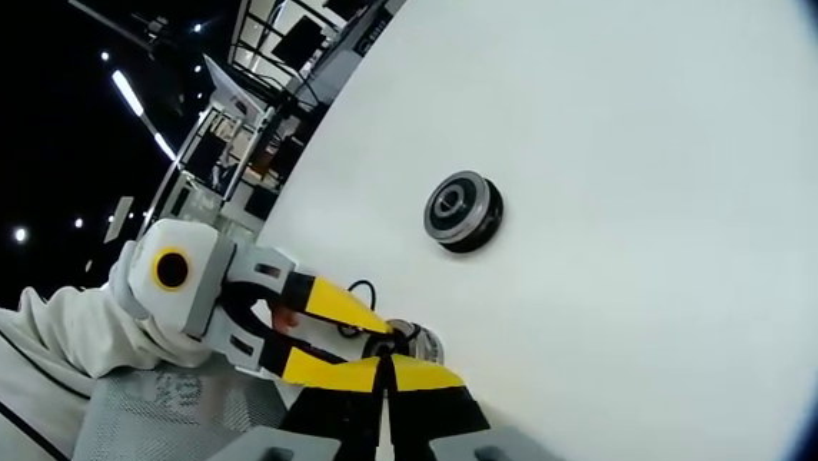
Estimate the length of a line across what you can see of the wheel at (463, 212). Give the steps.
Actual span ≈ 4.0 cm
Edge pixels: (435, 241), (492, 184)
Span in the image = sqrt((492 - 435)^2 + (241 - 184)^2) = 81 px
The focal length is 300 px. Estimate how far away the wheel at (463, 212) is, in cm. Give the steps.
Depth = focal length * actual span / span in the image = 300 * 4.0 / 81 = 14.8 cm
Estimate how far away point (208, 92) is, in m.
4.65
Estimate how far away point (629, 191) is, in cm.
9.1
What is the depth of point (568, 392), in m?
0.08
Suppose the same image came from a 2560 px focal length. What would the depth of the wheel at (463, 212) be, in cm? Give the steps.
Depth = focal length * actual span / span in the image = 2560 * 4.0 / 81 = 126.4 cm
